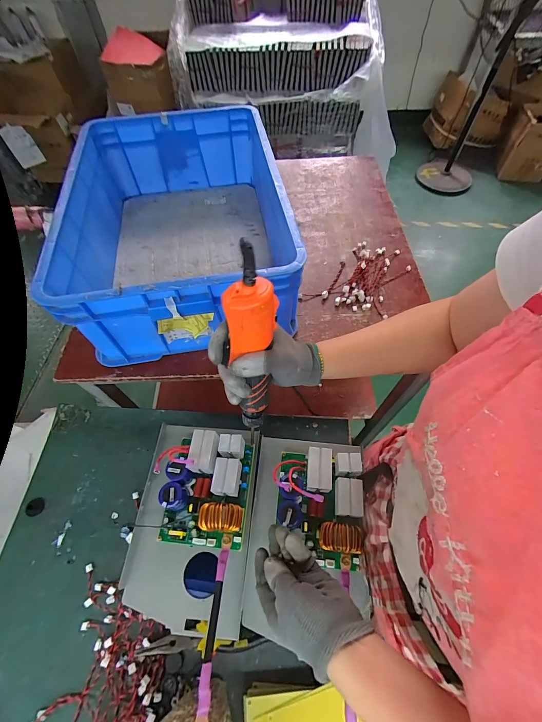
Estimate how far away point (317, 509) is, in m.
0.399
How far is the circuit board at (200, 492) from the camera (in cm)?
44.8
